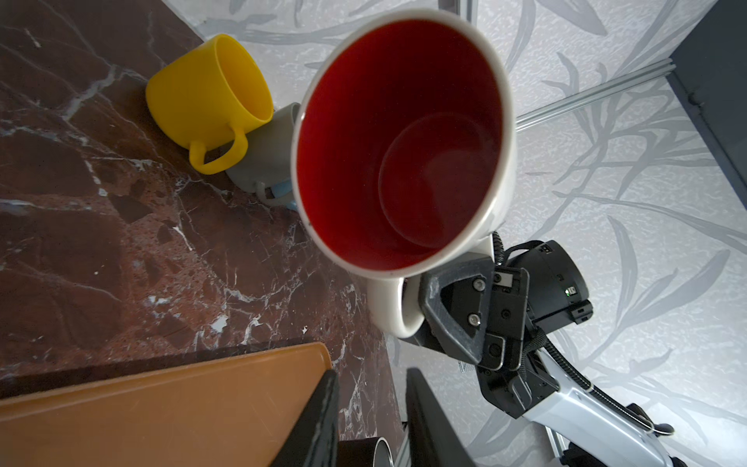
what's the forward distance to the yellow mug at [208, 98] from the fingertips along the tool axis
I need it in millimeters.
214
Along the tool's pointing axis, how far past the tip is the round white ceramic mug at [317, 158]? I need it in millimeters.
54
Follow the gripper's pointing line: does it get within 43 mm of the round white ceramic mug at [317, 158]?
no
The gripper should point straight at the yellow mug at [208, 98]. How far must it move in each in-plane direction? I need it in millimeters.
151 to the left, then 83 up
